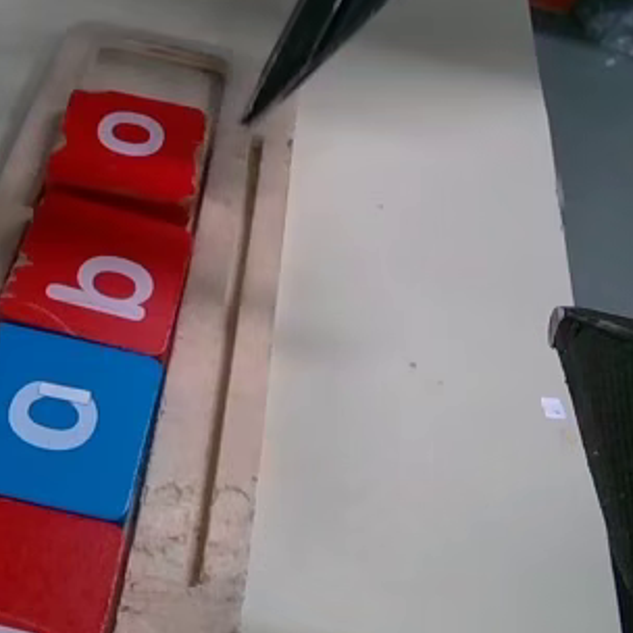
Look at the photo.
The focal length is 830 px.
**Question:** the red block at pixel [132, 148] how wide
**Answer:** Around 0.030 metres across.

